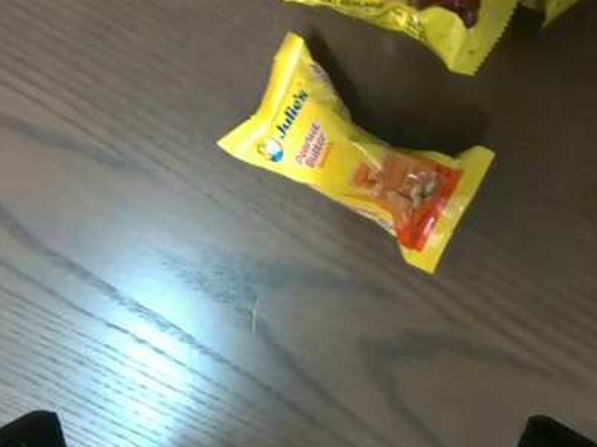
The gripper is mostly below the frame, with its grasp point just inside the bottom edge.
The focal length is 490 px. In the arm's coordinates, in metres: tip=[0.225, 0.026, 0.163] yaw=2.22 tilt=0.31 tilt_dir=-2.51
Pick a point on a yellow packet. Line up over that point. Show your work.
Yellow packet: at (352, 161)
Where the gripper would land: (283, 281)
Offset right in the picture ~ 0.031 m
Offset up in the picture ~ 0.062 m
Picture right, in the arm's axes = (cos(yaw), sin(yaw)) = (cos(2.22), sin(2.22)) = (-0.605, 0.797)
Picture up, in the arm's axes = (-sin(yaw), cos(yaw)) = (-0.797, -0.605)
Move = offset right * picture right + offset up * picture up = 0.031 * (-0.605, 0.797) + 0.062 * (-0.797, -0.605) = (-0.068, -0.013) m
New position = tip + move = (0.225, 0.026) + (-0.068, -0.013) = (0.157, 0.013) m
Length of the move = sqrt((-0.068)**2 + (-0.013)**2) = 0.069 m
Lined up before moving (within 0.02 m)? 0.069 >= 0.02, so no
